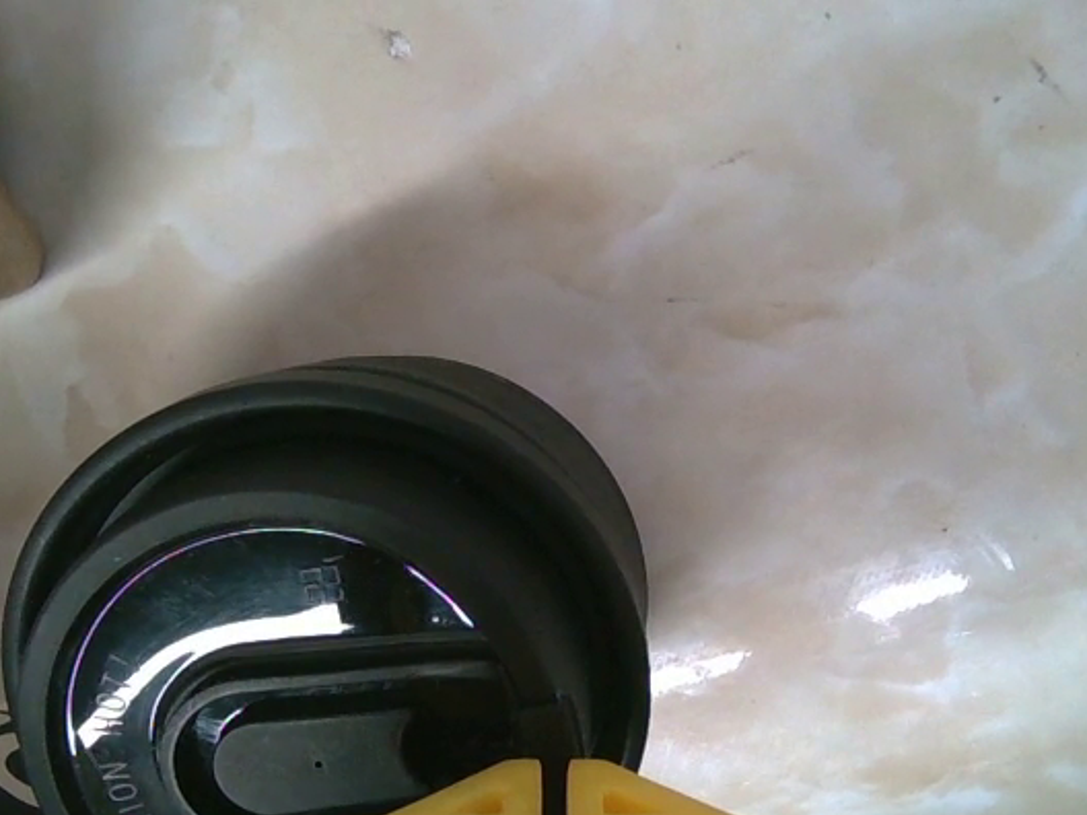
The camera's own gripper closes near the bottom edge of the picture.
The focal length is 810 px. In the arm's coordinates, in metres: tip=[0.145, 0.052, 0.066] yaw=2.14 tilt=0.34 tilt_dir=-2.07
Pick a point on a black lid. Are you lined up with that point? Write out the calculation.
Black lid: at (313, 612)
Where the gripper would land: (578, 733)
Error right in the picture ≈ -0.031 m
Error up in the picture ≈ 0.021 m
Picture right, in the arm's axes = (cos(yaw), sin(yaw)) = (cos(2.14), sin(2.14)) = (-0.539, 0.842)
Picture up, in the arm's axes = (-sin(yaw), cos(yaw)) = (-0.842, -0.539)
Move = error right * picture right + error up * picture up = -0.031 * (-0.539, 0.842) + 0.021 * (-0.842, -0.539) = (-0.001, -0.037) m
Goal = tip + move = (0.145, 0.052) + (-0.001, -0.037) = (0.144, 0.015) m
Distance to move = sqrt((-0.001)^2 + (-0.037)^2) = 0.037 m
Lined up (within 0.02 m)? 0.037 >= 0.02, so no
